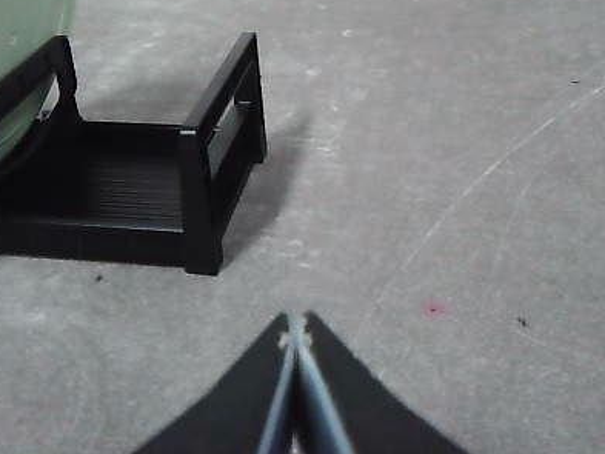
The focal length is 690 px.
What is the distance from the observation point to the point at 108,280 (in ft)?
1.095

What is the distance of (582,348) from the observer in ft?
0.938

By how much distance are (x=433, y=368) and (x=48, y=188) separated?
23.8cm

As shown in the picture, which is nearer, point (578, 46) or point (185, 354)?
point (185, 354)

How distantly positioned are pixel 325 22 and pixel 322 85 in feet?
0.420

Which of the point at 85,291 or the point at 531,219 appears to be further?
the point at 531,219

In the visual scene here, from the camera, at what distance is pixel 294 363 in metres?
0.110

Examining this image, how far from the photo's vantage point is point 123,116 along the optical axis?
0.475 metres

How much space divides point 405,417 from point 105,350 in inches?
9.04

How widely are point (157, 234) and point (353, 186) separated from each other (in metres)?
0.117

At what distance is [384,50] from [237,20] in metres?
0.149

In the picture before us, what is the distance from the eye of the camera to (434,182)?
0.388 metres

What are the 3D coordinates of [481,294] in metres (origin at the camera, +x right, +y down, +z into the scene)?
(0.080, 0.030, 0.314)

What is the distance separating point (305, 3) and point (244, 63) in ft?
1.000

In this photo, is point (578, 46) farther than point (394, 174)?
Yes

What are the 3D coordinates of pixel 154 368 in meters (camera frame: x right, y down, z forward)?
(-0.061, 0.058, 0.288)

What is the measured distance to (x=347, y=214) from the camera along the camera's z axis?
0.368 meters

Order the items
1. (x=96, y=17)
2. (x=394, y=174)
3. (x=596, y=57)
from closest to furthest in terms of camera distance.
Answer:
1. (x=394, y=174)
2. (x=596, y=57)
3. (x=96, y=17)

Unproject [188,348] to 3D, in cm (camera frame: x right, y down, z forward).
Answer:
(-4.8, 5.1, 29.6)

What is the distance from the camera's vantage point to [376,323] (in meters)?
0.302

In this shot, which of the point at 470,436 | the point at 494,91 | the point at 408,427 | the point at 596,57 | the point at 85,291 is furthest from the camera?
the point at 596,57

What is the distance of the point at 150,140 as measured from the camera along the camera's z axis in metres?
0.420

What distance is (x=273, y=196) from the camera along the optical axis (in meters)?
0.387
